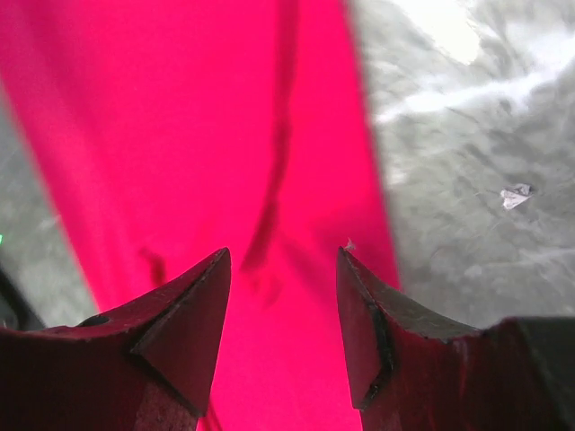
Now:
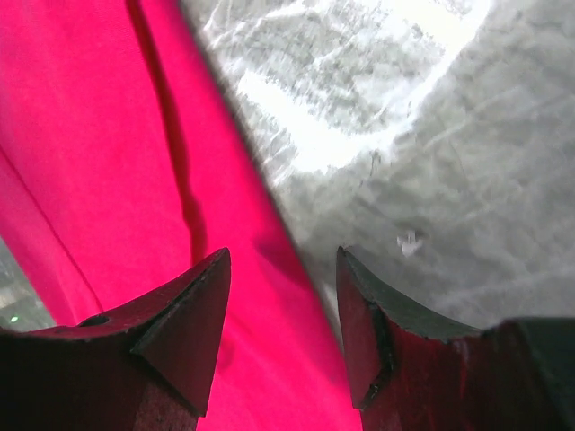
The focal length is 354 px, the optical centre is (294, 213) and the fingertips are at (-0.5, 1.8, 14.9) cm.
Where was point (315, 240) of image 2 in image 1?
[409, 183]
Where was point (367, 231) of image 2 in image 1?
[470, 180]
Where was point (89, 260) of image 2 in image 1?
[133, 179]
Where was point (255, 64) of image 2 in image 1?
out of view
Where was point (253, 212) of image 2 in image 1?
[349, 147]
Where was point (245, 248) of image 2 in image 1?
[324, 184]
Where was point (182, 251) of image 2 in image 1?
[258, 176]
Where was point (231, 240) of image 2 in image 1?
[314, 173]
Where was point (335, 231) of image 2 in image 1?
[435, 176]
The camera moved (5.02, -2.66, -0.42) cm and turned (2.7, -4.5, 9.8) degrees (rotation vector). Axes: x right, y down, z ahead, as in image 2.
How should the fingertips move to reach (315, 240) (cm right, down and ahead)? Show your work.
In image 1: (409, 183)
Lens distortion: small
Corrected for the turn = (409, 183) rotated by (-2.7, 4.5, -9.8) degrees = (434, 177)
Shift in x = 434 - 315 = 119 px
Pixels from centre = 434 - 294 = 140 px
Depth = (focal length * move right - pixels from centre * move ahead) / shift = (354 * 5.02 - 140 * (-0.42)) / 119 = (1777.08 - (-58.8)) / 119 = 1835.88 / 119 = 15.4 cm
Right of the camera = (x - centre x) * depth / focal length = (315 - 294) * 15.4 / 354 = 0.9 cm
Down from the camera = (y - centre y) * depth / focal length = (240 - 213) * 15.4 / 354 = 1.2 cm
Offset = (right, down, depth) - fingertips = (0.9, 1.2, 15.4) - (-0.5, 1.8, 14.9) = (1.4, -0.6, 0.5) cm
Between the fingers? maybe
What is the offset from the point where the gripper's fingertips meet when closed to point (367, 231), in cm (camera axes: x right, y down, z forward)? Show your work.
In image 1: (470, 180)
Lens distortion: small
Corrected for the turn = (470, 180) rotated by (-2.7, 4.5, -9.8) degrees = (498, 163)
Shift in x = 498 - 367 = 131 px
Pixels from centre = 498 - 294 = 204 px
Depth = (focal length * move right - pixels from centre * move ahead) / shift = (354 * 5.02 - 204 * (-0.42)) / 131 = (1777.08 - (-85.68)) / 131 = 1862.76 / 131 = 14.2 cm
Right of the camera = (x - centre x) * depth / focal length = (367 - 294) * 14.2 / 354 = 2.9 cm
Down from the camera = (y - centre y) * depth / focal length = (231 - 213) * 14.2 / 354 = 0.7 cm
Offset = (right, down, depth) - fingertips = (2.9, 0.7, 14.2) - (-0.5, 1.8, 14.9) = (3.4, -1.1, -0.7) cm
Between the fingers? maybe
